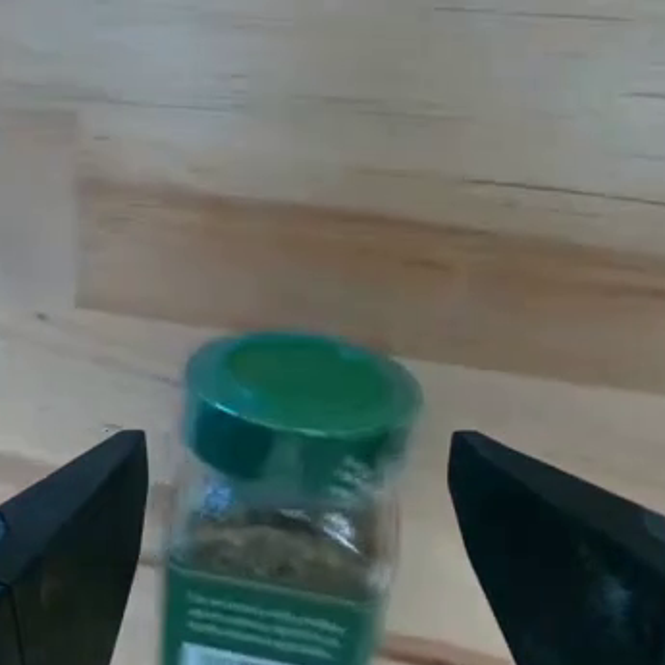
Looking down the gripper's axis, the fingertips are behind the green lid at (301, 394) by 1.0 centimetres.
